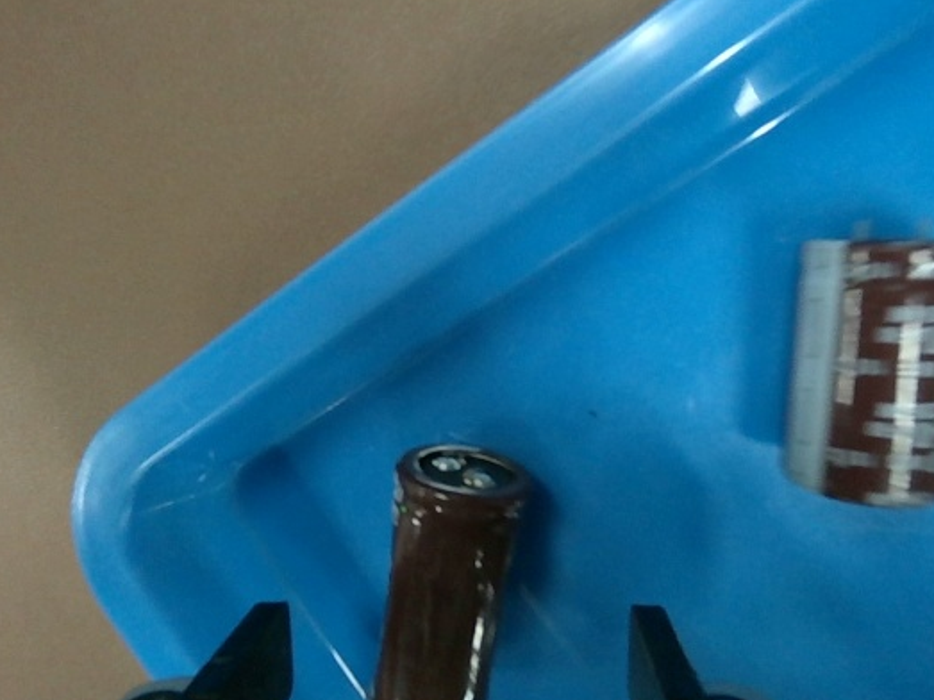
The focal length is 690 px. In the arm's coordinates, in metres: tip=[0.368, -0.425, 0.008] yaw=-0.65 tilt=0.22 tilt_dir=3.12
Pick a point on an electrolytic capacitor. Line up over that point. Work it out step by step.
Electrolytic capacitor: at (886, 308)
Going straight down, the gripper lands at: (458, 653)
Offset right in the image ≈ 0.081 m
Offset up in the image ≈ 0.084 m
Image right, in the arm's axes = (cos(yaw), sin(yaw)) = (cos(-0.65), sin(-0.65)) = (0.796, -0.605)
Image up, in the arm's axes = (-sin(yaw), cos(yaw)) = (0.605, 0.796)
Move = offset right · image right + offset up · image up = 0.081 · (0.796, -0.605) + 0.084 · (0.605, 0.796) = (0.115, 0.018) m
New position = tip + move = (0.368, -0.425) + (0.115, 0.018) = (0.483, -0.407) m
Distance to move = √(0.115² + 0.018²) = 0.116 m
Lined up already (within 0.02 m)? 0.116 ≥ 0.02, so no
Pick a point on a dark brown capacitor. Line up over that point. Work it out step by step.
Dark brown capacitor: at (458, 495)
Going straight down, the gripper lands at: (458, 653)
Offset right in the image ≈ 0.006 m
Offset up in the image ≈ 0.046 m
Image right, in the arm's axes = (cos(yaw), sin(yaw)) = (cos(-0.65), sin(-0.65)) = (0.796, -0.605)
Image up, in the arm's axes = (-sin(yaw), cos(yaw)) = (0.605, 0.796)
Move = offset right · image right + offset up · image up = 0.006 · (0.796, -0.605) + 0.046 · (0.605, 0.796) = (0.033, 0.033) m
New position = tip + move = (0.368, -0.425) + (0.033, 0.033) = (0.401, -0.392) m
Distance to move = √(0.033² + 0.033²) = 0.047 m
Lined up already (within 0.02 m)? 0.047 ≥ 0.02, so no
